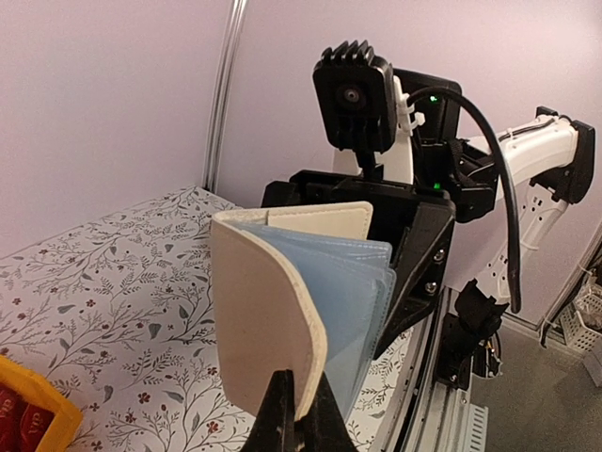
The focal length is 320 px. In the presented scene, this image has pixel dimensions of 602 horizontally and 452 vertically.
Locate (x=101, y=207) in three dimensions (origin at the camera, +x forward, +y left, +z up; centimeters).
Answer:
(65.0, 45.8, 3.2)

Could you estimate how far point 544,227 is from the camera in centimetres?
37.9

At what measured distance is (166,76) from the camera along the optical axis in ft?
2.187

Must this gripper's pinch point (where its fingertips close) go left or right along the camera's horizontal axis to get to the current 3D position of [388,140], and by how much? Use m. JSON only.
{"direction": "right", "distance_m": 0.046}

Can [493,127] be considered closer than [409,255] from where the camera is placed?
No

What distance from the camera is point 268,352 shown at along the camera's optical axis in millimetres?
102

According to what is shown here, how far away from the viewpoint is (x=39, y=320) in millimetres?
373

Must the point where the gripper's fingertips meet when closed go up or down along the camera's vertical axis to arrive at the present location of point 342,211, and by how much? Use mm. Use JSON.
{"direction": "up", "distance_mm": 56}

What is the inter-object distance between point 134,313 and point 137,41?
0.546 meters

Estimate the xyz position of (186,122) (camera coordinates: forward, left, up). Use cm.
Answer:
(79.6, 29.8, 26.4)

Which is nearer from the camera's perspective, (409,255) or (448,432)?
(409,255)

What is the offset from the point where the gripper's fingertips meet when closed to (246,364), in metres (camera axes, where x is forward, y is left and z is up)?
(0.021, 0.020, -0.004)

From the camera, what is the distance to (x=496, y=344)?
544mm

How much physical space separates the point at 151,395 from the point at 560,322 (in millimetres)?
971

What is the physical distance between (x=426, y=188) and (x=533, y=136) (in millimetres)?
245

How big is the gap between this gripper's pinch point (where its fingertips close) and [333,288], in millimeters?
33

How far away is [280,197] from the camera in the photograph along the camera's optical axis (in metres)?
0.184

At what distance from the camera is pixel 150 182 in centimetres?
76.2

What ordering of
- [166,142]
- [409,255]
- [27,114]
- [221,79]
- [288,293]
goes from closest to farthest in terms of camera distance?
[288,293] → [409,255] → [27,114] → [166,142] → [221,79]

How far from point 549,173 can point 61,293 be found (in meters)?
0.794

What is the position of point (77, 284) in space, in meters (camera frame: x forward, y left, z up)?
(0.464, 0.386, -0.111)

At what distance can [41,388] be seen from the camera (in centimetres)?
23.6

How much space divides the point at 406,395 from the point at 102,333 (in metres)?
0.474

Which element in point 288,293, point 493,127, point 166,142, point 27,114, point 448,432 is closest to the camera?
point 288,293

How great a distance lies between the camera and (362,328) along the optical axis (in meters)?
0.102

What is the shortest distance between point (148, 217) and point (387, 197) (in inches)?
26.47
